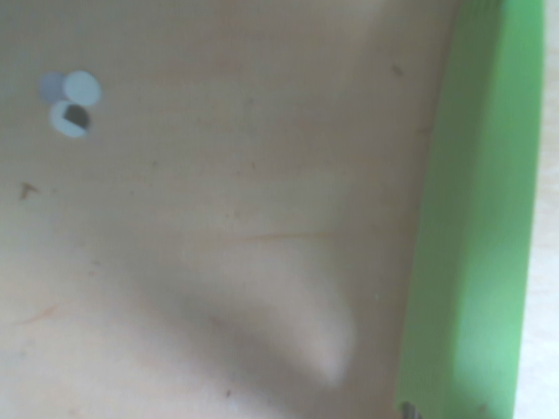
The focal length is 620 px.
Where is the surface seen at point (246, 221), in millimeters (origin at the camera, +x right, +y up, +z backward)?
(-9, -3, -166)

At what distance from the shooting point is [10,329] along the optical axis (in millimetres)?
173

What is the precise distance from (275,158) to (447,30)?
0.06 metres

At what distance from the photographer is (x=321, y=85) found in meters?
0.16

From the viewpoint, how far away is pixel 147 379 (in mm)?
173

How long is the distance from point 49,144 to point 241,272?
0.198 feet

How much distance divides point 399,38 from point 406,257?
0.06 metres

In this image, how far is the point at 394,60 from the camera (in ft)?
0.52

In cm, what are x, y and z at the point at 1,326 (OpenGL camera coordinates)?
(-7.5, -3.2, -17.3)

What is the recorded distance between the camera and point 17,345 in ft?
0.57

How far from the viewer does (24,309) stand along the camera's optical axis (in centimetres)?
17.1

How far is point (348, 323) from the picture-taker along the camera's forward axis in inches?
6.64

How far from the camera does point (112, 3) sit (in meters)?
0.16

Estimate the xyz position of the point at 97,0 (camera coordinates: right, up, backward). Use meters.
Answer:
(-0.046, 0.053, -0.158)

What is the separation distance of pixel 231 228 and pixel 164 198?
19mm

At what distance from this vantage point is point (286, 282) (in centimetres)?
16.8

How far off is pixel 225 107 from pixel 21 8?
57mm

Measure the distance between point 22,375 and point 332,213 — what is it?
96mm
